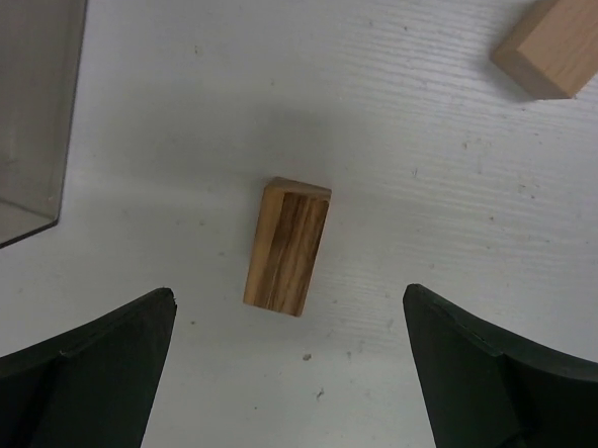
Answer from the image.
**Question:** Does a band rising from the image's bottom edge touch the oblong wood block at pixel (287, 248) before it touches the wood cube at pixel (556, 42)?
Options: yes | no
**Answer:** yes

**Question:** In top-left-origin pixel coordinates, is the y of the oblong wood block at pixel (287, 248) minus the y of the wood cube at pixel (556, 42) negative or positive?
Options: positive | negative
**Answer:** positive

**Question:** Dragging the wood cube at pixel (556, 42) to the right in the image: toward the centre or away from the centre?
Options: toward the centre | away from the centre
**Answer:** away from the centre

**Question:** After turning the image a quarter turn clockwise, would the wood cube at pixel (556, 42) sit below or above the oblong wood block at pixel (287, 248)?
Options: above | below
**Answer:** below

